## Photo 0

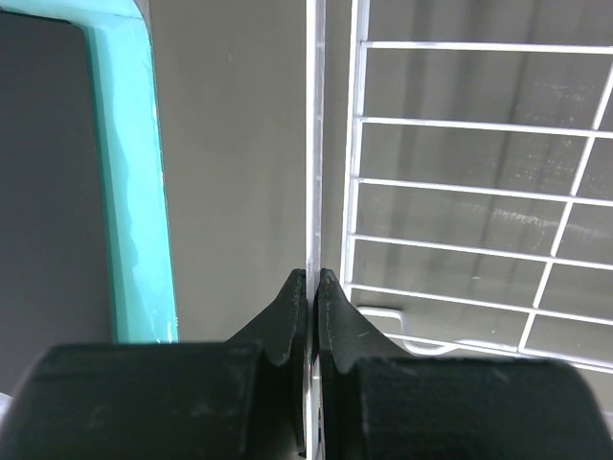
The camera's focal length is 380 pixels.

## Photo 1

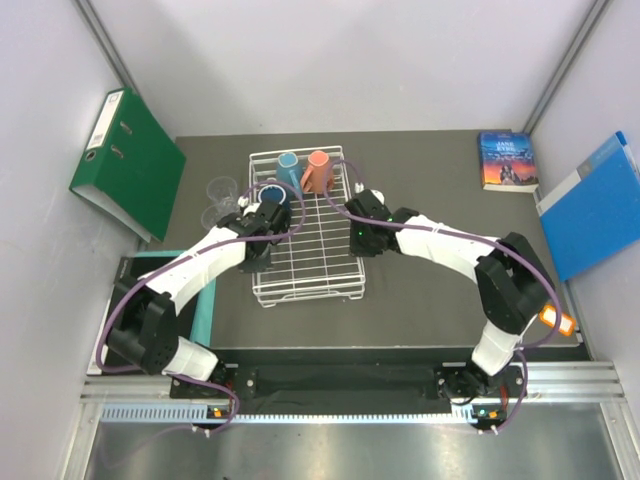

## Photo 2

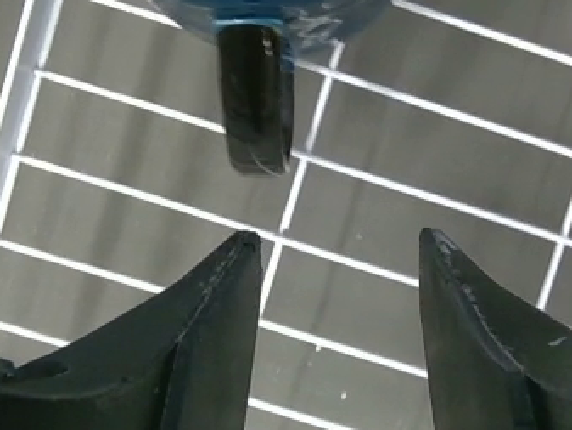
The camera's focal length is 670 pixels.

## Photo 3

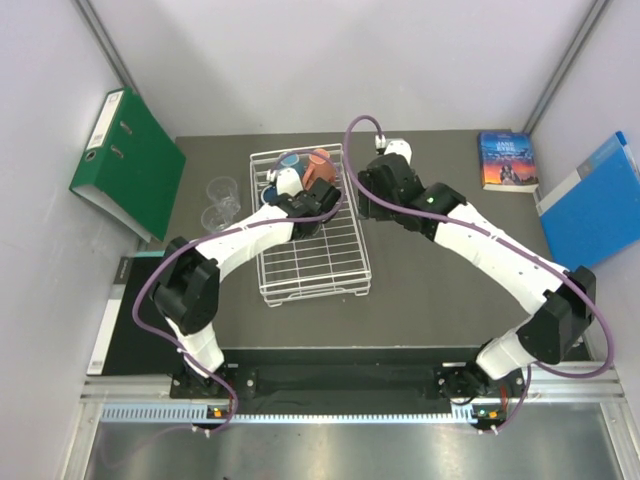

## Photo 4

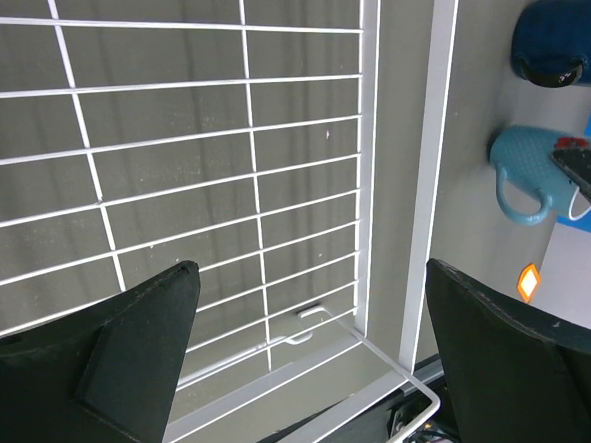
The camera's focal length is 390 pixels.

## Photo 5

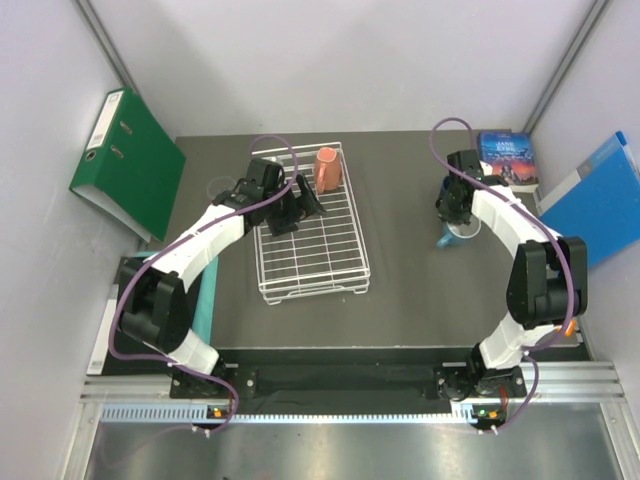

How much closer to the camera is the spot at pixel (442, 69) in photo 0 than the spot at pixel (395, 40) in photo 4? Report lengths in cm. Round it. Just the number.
14
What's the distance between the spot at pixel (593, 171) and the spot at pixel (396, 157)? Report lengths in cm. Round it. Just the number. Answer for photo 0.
9
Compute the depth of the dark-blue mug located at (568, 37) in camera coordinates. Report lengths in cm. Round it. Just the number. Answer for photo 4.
36
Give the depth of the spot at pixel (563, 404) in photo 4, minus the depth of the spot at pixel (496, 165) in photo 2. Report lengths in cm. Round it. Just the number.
-18
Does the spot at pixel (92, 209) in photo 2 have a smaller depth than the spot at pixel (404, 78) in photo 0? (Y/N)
N
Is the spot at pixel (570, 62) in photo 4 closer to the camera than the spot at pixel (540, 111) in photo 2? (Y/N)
N
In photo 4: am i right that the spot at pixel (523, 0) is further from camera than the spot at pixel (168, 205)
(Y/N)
Y
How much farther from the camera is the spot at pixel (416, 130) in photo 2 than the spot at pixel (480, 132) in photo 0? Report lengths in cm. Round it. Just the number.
6
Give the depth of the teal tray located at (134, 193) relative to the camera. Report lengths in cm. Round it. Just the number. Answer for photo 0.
24
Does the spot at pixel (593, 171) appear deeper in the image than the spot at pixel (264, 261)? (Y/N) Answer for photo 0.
N
